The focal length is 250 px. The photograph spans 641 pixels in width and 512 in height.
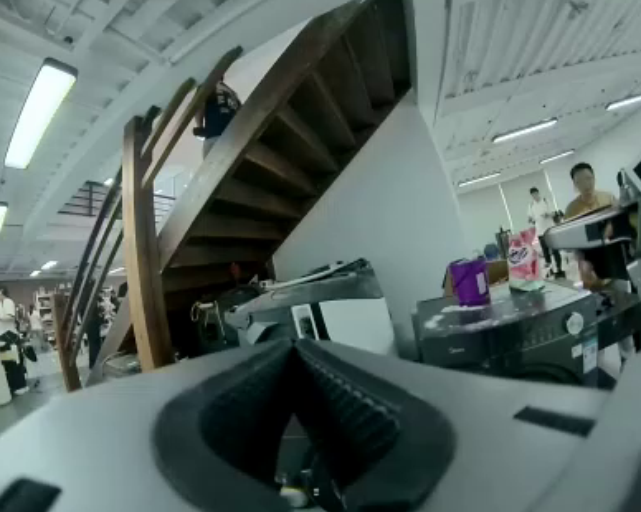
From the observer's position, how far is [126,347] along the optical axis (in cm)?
161.1

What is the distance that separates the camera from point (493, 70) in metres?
1.929

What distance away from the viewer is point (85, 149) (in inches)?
55.21

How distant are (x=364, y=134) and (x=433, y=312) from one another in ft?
5.587

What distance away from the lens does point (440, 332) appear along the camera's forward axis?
0.780 meters

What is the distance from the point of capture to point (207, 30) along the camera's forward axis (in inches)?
33.28

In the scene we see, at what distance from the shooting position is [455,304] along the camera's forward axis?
103.3 cm

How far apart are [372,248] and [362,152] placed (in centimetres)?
86.8

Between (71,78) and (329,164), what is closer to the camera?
(71,78)

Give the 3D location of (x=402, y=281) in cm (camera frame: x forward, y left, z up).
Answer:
(212.0, -69.6, -22.5)

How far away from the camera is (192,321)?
178.1cm

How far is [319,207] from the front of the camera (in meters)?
2.287

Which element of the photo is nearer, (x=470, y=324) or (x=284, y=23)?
(x=470, y=324)

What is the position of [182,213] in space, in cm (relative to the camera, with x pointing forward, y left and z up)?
(124.1, 76.8, 22.2)

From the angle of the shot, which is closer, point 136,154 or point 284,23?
point 284,23

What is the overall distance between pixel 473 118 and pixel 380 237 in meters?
2.470

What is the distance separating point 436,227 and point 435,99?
47.41 inches

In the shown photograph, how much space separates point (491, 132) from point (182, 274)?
4.861m

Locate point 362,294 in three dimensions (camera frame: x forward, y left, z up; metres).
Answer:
(0.999, -0.167, -0.155)

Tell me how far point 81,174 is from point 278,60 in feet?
7.244

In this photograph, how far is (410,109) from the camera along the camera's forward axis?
78.17 inches
